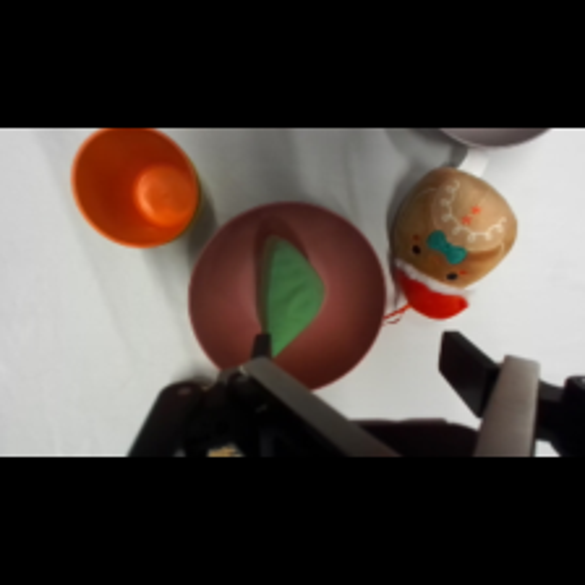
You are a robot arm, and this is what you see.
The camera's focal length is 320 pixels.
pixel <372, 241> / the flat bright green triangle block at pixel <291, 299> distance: 108 mm
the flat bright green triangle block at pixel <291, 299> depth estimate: 312 mm
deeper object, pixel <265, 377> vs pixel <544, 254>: Pixel <544, 254>
